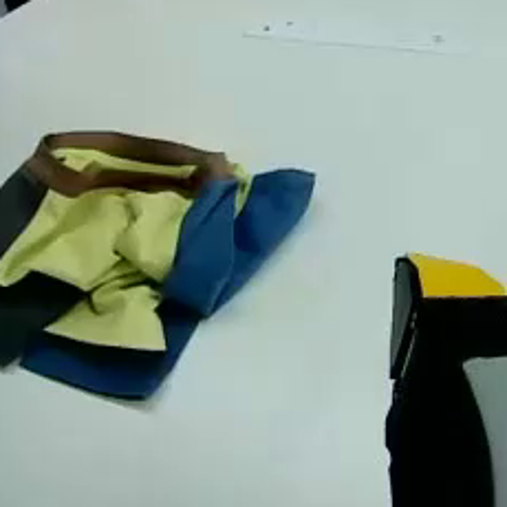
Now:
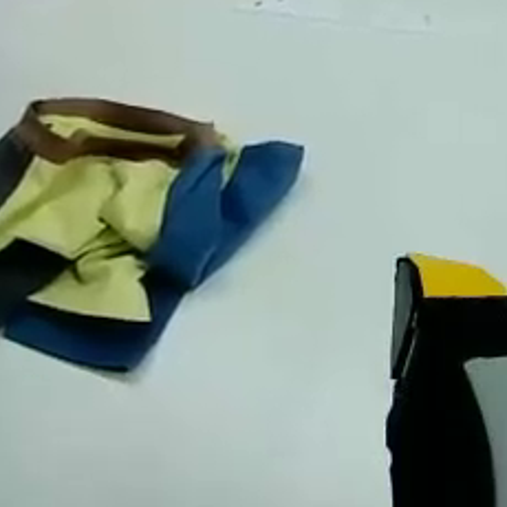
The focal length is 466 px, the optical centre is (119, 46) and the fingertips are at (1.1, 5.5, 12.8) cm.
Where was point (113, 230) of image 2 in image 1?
[128, 261]
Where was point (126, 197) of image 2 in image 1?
[140, 228]
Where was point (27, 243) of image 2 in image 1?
[42, 275]
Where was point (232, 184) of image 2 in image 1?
[244, 213]
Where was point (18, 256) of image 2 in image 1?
[34, 288]
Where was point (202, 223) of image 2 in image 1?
[215, 253]
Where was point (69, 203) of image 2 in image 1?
[83, 236]
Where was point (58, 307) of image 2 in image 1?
[74, 338]
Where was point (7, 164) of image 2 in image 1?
[21, 198]
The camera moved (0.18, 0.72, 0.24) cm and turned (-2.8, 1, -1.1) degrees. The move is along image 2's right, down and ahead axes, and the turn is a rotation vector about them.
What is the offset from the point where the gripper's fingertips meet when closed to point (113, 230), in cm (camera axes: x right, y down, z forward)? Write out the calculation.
Match in image 1: (128, 261)
Lens distortion: too large to triangulate
Depth by eye ≈ 27.0 cm
Right of the camera ≈ -0.4 cm
Down from the camera ≈ 11.3 cm
From the fingertips = (right, down, depth) - fingertips = (-0.4, 11.3, 27.0) - (1.1, 5.5, 12.8) = (-1.5, 5.8, 14.2) cm
Would closing now pinch that exact spot? no
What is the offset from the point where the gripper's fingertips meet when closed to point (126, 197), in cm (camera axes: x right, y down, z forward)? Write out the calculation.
Match in image 1: (140, 228)
Lens distortion: small
Without the rotation = (140, 228) rotated by (2.8, -1, 1.1) degrees = (128, 202)
Shift in y = 202 - 197 = 5 px, too small to triangulate
Depth by eye ≈ 27.1 cm
Right of the camera ≈ 0.4 cm
Down from the camera ≈ 9.1 cm
From the fingertips = (right, down, depth) - fingertips = (0.4, 9.1, 27.1) - (1.1, 5.5, 12.8) = (-0.7, 3.6, 14.3) cm
Would closing now pinch that exact spot? no
